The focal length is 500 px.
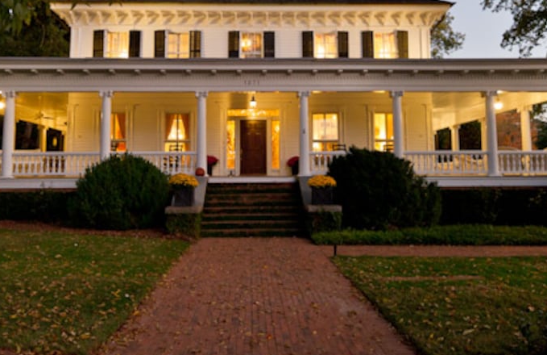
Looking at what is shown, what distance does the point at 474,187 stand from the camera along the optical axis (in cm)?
1591

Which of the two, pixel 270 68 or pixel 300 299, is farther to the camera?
pixel 270 68

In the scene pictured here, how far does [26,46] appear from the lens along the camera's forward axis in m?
26.5

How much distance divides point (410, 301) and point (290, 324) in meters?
1.75

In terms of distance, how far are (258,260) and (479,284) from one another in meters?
4.11

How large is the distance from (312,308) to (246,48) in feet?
48.2

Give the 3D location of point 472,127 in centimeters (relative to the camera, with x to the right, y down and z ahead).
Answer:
(1281, -341, 3248)

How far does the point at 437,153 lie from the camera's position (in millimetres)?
16749

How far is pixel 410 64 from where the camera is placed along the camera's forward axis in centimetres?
1649

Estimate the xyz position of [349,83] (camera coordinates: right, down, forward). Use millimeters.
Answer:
(2548, -3242, 16766)

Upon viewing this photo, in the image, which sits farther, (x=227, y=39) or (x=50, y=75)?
(x=227, y=39)

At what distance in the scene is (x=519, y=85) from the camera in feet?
54.9

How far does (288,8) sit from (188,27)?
405cm

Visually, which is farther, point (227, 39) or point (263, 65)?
point (227, 39)

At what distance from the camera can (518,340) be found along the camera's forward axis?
5174 mm

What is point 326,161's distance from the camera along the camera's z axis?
17396 millimetres

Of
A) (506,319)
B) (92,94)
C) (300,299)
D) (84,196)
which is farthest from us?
(92,94)

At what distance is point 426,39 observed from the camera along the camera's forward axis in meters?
20.0

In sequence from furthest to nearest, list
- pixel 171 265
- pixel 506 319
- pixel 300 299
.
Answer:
1. pixel 171 265
2. pixel 300 299
3. pixel 506 319

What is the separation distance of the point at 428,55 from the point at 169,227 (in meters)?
12.9

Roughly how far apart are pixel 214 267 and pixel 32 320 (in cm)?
408

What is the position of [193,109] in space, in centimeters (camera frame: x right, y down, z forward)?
(-322, -282, 1990)

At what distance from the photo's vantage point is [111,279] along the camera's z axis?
7798 mm
